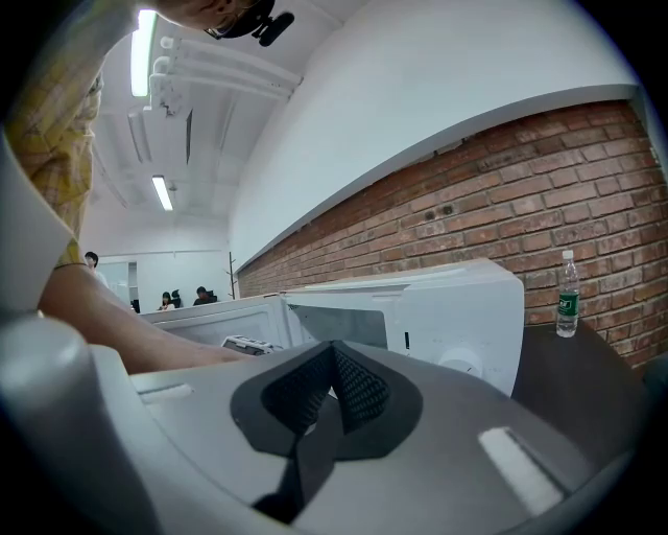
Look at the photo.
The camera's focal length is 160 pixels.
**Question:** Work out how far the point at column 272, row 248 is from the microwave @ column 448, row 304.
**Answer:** 181.0 centimetres

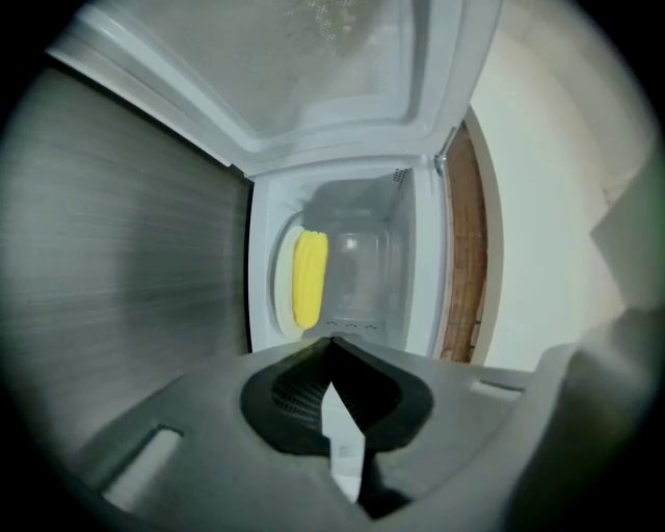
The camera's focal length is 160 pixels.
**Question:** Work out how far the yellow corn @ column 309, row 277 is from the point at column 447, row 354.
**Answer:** 76.3 centimetres

